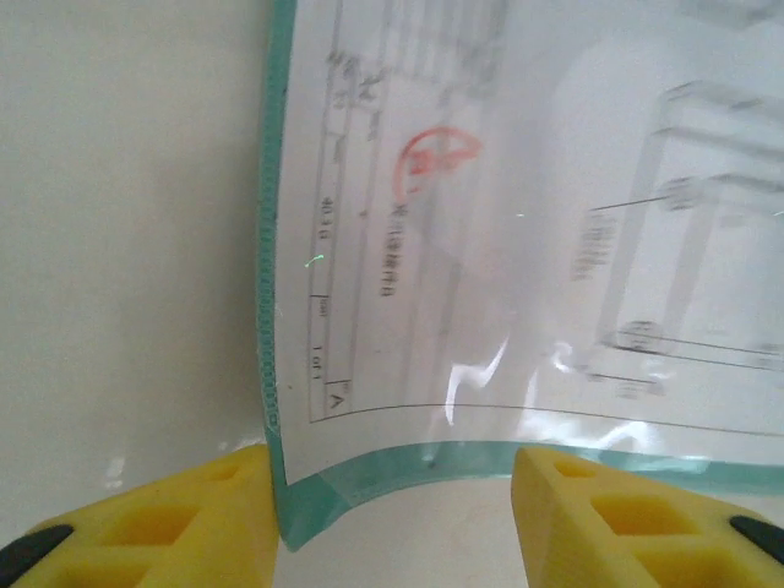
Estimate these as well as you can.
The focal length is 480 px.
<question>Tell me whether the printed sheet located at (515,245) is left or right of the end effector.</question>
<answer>right</answer>
